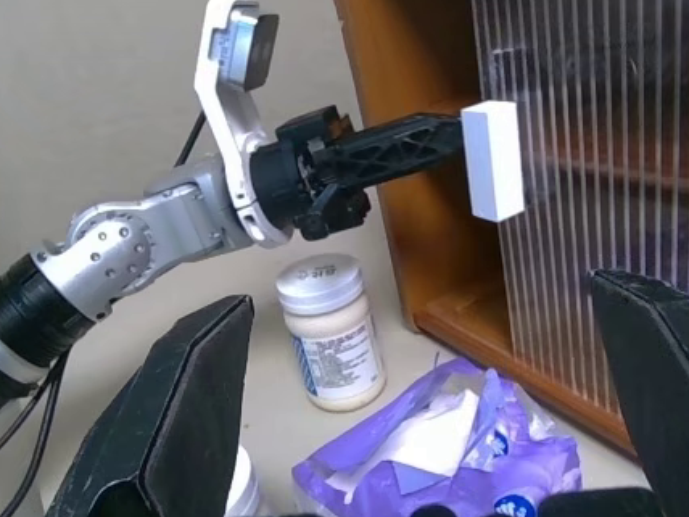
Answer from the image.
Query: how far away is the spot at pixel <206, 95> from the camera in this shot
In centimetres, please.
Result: 30.8 cm
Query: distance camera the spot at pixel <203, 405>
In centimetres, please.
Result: 8.6 cm
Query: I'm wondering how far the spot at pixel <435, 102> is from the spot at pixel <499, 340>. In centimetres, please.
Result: 15.4 cm
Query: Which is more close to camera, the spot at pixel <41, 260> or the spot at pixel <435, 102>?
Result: the spot at pixel <41, 260>
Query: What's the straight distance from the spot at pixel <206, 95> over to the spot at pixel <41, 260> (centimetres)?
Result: 11.8 cm
